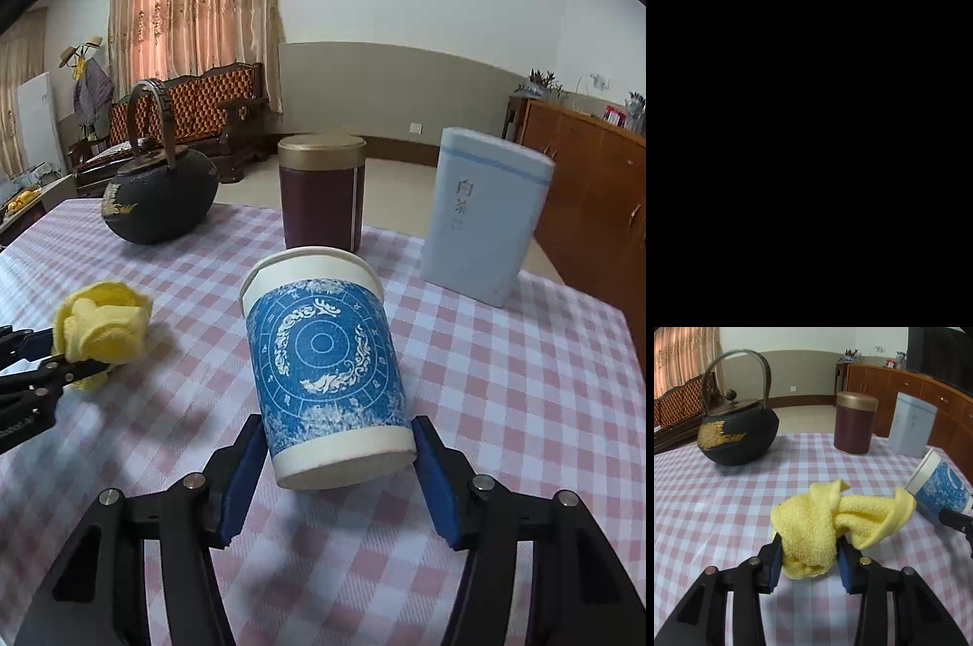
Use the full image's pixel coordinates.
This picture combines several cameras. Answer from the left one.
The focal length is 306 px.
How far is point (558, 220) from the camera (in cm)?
106.7
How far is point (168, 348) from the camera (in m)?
0.187
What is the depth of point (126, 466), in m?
0.130
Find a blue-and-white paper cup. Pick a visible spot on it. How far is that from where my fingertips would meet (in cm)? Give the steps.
Where the fingertips would meet: pixel (340, 427), depth ≈ 12.9 cm
Blue-and-white paper cup: pixel (324, 358), depth ≈ 9.7 cm
Ahead = object depth - fingertip depth = 9.7 - 12.9 = -3.2 cm
Right of the fingertips ≈ -0.5 cm
Down from the fingertips ≈ -3.2 cm
Distance = sqrt(ahead^2 + right^2 + down^2) = sqrt((-3.2)^2 + (-0.5)^2 + (-3.2)^2) = 4.6 cm
